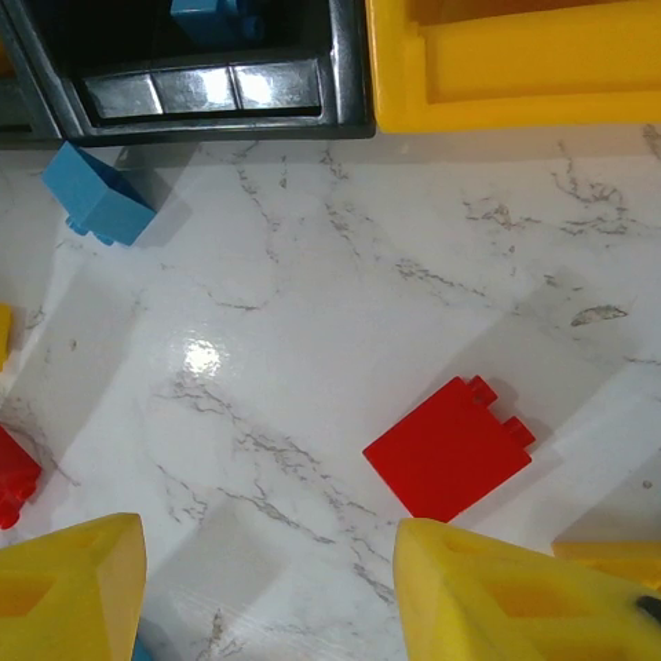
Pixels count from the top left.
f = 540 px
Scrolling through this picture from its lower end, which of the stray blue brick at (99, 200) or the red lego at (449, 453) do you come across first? the red lego
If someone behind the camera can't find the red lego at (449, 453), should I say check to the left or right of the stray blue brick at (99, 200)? right
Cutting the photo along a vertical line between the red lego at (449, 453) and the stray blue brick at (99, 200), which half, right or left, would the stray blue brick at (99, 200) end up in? left
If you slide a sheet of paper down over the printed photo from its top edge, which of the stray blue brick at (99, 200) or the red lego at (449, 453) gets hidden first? the stray blue brick
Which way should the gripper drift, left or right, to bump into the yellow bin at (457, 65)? right
